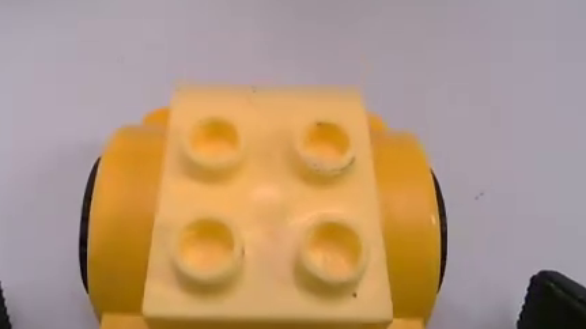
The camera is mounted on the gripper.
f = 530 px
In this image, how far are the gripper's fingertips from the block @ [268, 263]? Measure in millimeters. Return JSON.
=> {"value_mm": 28}
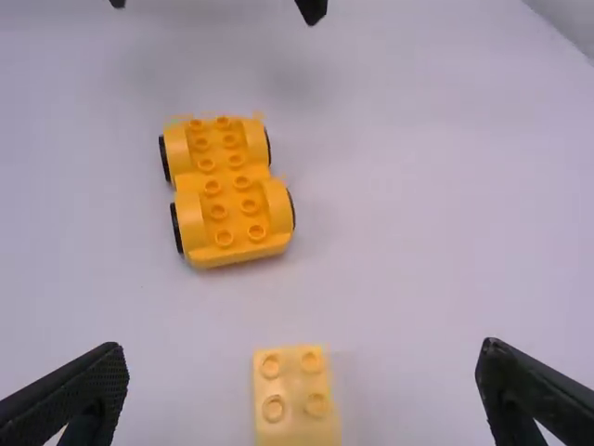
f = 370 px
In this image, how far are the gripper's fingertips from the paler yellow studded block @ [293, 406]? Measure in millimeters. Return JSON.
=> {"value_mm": 60}
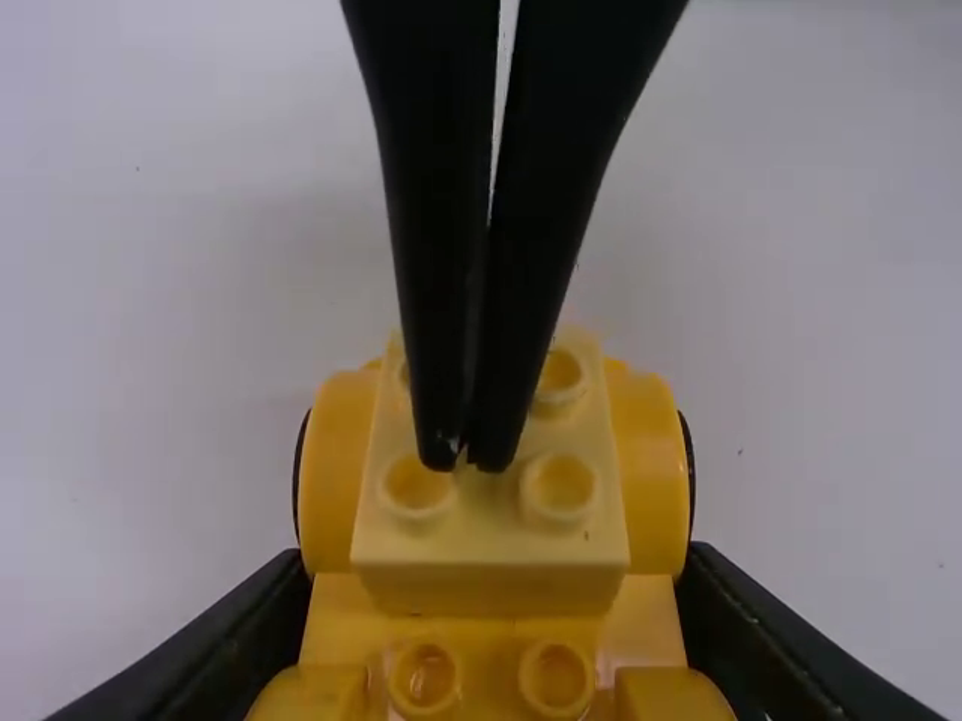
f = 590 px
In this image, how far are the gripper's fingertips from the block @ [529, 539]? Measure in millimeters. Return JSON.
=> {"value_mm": 33}
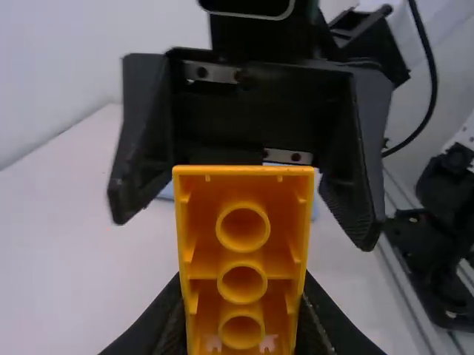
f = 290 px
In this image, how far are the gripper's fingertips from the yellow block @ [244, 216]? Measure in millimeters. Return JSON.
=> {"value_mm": 29}
